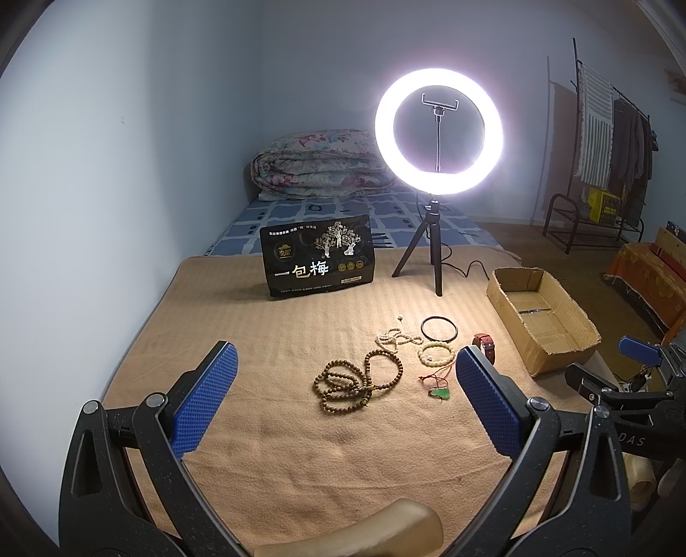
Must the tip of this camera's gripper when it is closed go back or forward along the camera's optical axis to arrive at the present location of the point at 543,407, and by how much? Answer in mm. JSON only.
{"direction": "back", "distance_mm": 72}

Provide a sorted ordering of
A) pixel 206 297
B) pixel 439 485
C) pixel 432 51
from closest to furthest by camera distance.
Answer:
1. pixel 439 485
2. pixel 206 297
3. pixel 432 51

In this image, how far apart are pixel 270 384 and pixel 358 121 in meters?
1.609

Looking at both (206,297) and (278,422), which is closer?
(278,422)

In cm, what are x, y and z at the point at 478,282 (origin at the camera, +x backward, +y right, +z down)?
(-59.4, 33.3, 2.9)

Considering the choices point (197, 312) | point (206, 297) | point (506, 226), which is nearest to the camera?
point (197, 312)

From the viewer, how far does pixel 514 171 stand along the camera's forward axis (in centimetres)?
168.0

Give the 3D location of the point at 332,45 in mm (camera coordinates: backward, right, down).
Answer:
(-1219, -70, -1422)

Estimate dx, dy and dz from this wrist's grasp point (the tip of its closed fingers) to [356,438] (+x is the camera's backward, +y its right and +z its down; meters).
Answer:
(-0.160, 0.016, 0.182)

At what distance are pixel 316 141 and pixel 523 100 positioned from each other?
1682 mm

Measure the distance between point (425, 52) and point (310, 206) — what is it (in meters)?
1.352

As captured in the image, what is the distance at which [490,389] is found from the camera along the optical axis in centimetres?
7.8

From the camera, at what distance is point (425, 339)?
443 mm

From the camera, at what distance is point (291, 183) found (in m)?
1.199

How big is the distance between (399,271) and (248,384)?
423 millimetres

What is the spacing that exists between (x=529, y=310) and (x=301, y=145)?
3.633 ft

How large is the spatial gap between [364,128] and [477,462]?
67.83 inches

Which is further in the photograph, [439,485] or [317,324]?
[317,324]

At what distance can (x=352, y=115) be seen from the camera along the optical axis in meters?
1.481

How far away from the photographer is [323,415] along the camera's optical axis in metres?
0.321

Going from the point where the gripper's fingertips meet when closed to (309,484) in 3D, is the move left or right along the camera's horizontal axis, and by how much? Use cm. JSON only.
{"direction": "left", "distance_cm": 4.0}

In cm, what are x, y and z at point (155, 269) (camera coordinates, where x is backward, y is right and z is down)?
(-52.7, -45.9, -0.2)

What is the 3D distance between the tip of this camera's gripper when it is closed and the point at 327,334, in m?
0.342

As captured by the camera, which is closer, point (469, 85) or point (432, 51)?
point (469, 85)

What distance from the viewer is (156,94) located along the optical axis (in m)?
0.423

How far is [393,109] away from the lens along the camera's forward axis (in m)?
0.411

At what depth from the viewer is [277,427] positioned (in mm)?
302
